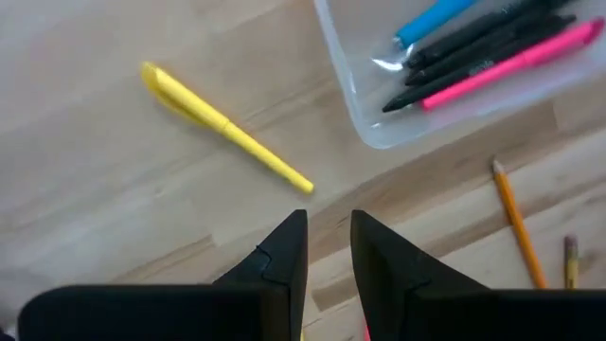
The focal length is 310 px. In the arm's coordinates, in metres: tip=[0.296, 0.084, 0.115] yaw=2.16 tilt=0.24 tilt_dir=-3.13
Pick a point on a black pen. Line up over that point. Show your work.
Black pen: pixel (552, 26)
Spot straight below the gripper: (299, 177)
Offset right in the picture ≈ 0.173 m
Offset up in the picture ≈ 0.102 m
Picture right, in the arm's axes = (cos(yaw), sin(yaw)) = (cos(2.16), sin(2.16)) = (-0.556, 0.831)
Picture up, in the arm's axes = (-sin(yaw), cos(yaw)) = (-0.831, -0.556)
Move = offset right × picture right + offset up × picture up = 0.173 × (-0.556, 0.831) + 0.102 × (-0.831, -0.556) = (-0.181, 0.087) m
Goal = tip + move = (0.296, 0.084) + (-0.181, 0.087) = (0.115, 0.171) m
Distance to move = √((-0.181)² + 0.087²) = 0.201 m
Lined up to begin with (within 0.02 m)? 0.201 ≥ 0.02, so no
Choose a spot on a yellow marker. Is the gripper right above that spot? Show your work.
Yellow marker: pixel (169, 90)
Spot straight below the gripper: (299, 177)
Offset right in the picture ≈ -0.083 m
Offset up in the picture ≈ 0.059 m
Picture right, in the arm's axes = (cos(yaw), sin(yaw)) = (cos(2.16), sin(2.16)) = (-0.556, 0.831)
Picture up, in the arm's axes = (-sin(yaw), cos(yaw)) = (-0.831, -0.556)
Move = offset right × picture right + offset up × picture up = -0.083 × (-0.556, 0.831) + 0.059 × (-0.831, -0.556) = (-0.003, -0.102) m
Goal = tip + move = (0.296, 0.084) + (-0.003, -0.102) = (0.293, -0.018) m
Distance to move = √((-0.003)² + (-0.102)²) = 0.102 m
Lined up (within 0.02 m)? 0.102 ≥ 0.02, so no
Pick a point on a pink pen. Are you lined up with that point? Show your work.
Pink pen: pixel (575, 38)
Spot straight below the gripper: (299, 177)
Offset right in the picture ≈ 0.190 m
Offset up in the picture ≈ 0.095 m
Picture right, in the arm's axes = (cos(yaw), sin(yaw)) = (cos(2.16), sin(2.16)) = (-0.556, 0.831)
Picture up, in the arm's axes = (-sin(yaw), cos(yaw)) = (-0.831, -0.556)
Move = offset right × picture right + offset up × picture up = 0.190 × (-0.556, 0.831) + 0.095 × (-0.831, -0.556) = (-0.185, 0.105) m
Goal = tip + move = (0.296, 0.084) + (-0.185, 0.105) = (0.111, 0.189) m
Distance to move = √((-0.185)² + 0.105²) = 0.213 m
Lined up (within 0.02 m)? 0.213 ≥ 0.02, so no
